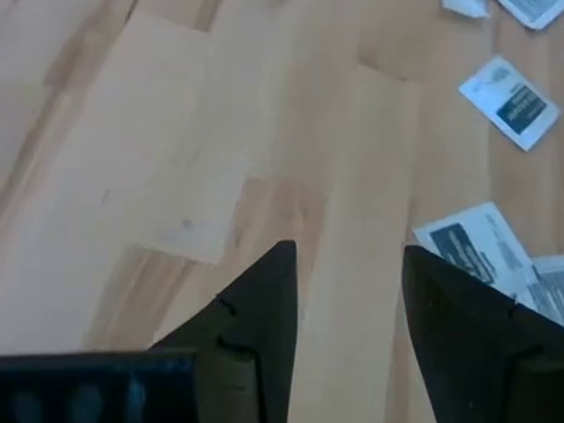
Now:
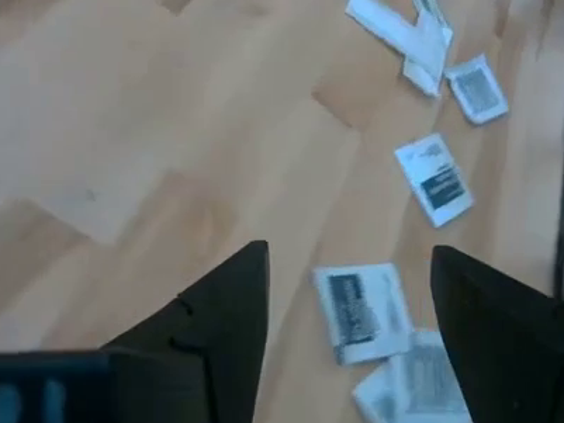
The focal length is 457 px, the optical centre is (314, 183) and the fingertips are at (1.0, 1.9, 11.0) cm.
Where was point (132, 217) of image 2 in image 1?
[229, 231]
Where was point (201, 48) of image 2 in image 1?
[241, 55]
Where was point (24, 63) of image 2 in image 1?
[96, 125]
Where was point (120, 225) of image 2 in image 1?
[220, 242]
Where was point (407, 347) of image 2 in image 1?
[531, 280]
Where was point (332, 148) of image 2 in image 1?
[393, 106]
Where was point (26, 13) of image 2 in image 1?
[83, 80]
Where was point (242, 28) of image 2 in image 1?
[271, 22]
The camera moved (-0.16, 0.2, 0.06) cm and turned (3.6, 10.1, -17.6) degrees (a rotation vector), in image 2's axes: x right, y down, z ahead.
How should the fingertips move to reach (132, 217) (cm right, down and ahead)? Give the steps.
In image 1: (229, 231)
Lens distortion: small
With the camera's turn undone = (229, 231) rotated by (-3.6, -10.1, 17.6) degrees = (126, 221)
Disparity in x = 126 − 132 = -6 px, too small to triangulate
Depth by eye ≈ 20.4 cm
Right of the camera = (x − centre x) × depth ÷ focal length = (132 − 314) × 20.4 ÷ 457 = -8.1 cm
Down from the camera = (y − centre y) × depth ÷ focal length = (217 − 183) × 20.4 ÷ 457 = 1.5 cm
From the fingertips = (right, down, depth) − fingertips = (-8.1, 1.5, 20.4) − (1.0, 1.9, 11.0) = (-9.1, -0.4, 9.4) cm
Between the fingers? no
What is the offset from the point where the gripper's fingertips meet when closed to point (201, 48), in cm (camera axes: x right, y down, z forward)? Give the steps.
In image 1: (241, 55)
Lens distortion: small
With the camera's turn undone = (241, 55) rotated by (-3.6, -10.1, 17.6) degrees = (198, 52)
Disparity in y = 52 − 48 = 4 px, too small to triangulate
Depth by eye ≈ 25.4 cm
Right of the camera = (x − centre x) × depth ÷ focal length = (201 − 314) × 25.4 ÷ 457 = -6.3 cm
Down from the camera = (y − centre y) × depth ÷ focal length = (48 − 183) × 25.4 ÷ 457 = -7.5 cm
From the fingertips = (right, down, depth) − fingertips = (-6.3, -7.5, 25.4) − (1.0, 1.9, 11.0) = (-7.3, -9.4, 14.4) cm
Between the fingers? no
